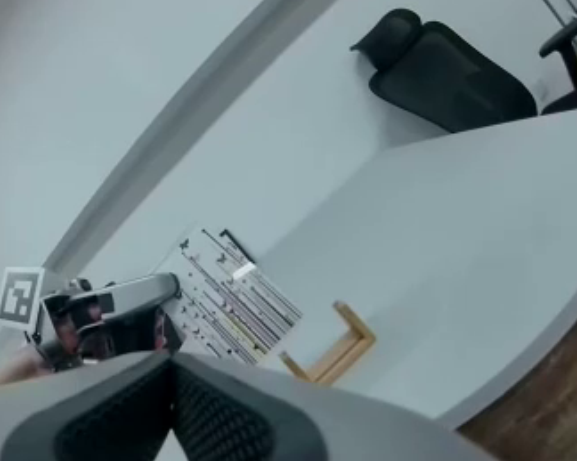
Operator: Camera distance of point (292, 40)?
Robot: Approximately 97.1 cm
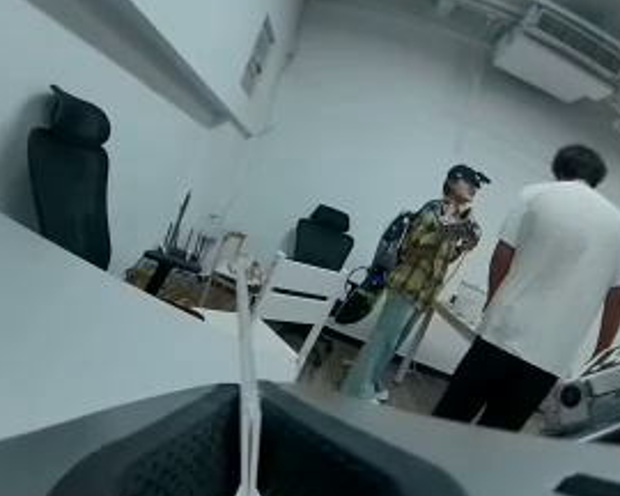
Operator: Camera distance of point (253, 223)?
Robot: Approximately 287.6 cm
